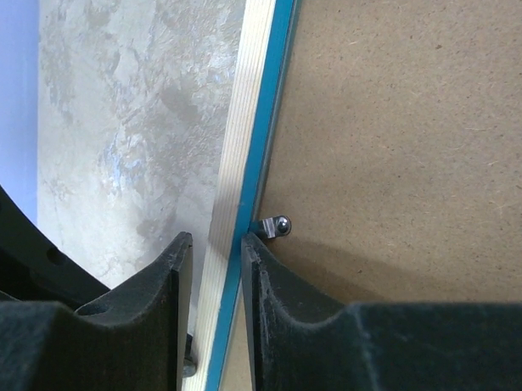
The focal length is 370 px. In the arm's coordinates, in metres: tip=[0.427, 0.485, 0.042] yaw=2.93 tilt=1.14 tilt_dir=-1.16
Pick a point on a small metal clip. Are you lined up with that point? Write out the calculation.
Small metal clip: pixel (276, 226)
Spot straight below the gripper: (223, 238)
Gap right in the picture ≈ 0.021 m
Gap up in the picture ≈ 0.008 m
Picture right, in the arm's axes = (cos(yaw), sin(yaw)) = (cos(2.93), sin(2.93)) = (-0.978, 0.210)
Picture up, in the arm's axes = (-sin(yaw), cos(yaw)) = (-0.210, -0.978)
Move = gap right * picture right + gap up * picture up = 0.021 * (-0.978, 0.210) + 0.008 * (-0.210, -0.978) = (-0.022, -0.003) m
Goal = tip + move = (0.427, 0.485) + (-0.022, -0.003) = (0.405, 0.482) m
Distance to move = sqrt((-0.022)^2 + (-0.003)^2) = 0.022 m
Lined up (within 0.02 m)? 0.022 >= 0.02, so no
